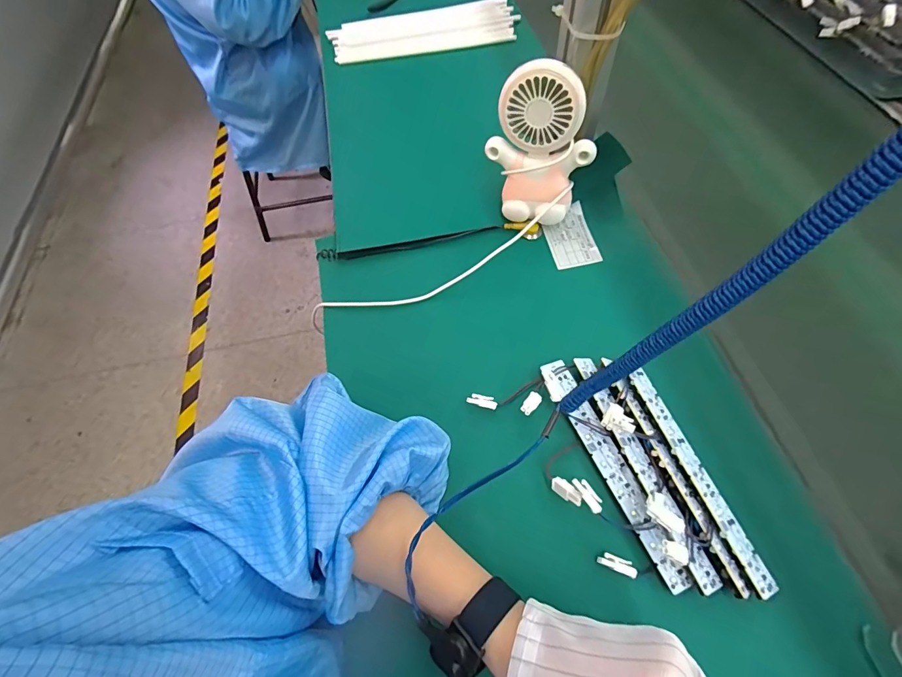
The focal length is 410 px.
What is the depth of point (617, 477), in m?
0.333
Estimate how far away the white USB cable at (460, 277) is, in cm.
42.6
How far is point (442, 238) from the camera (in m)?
0.467
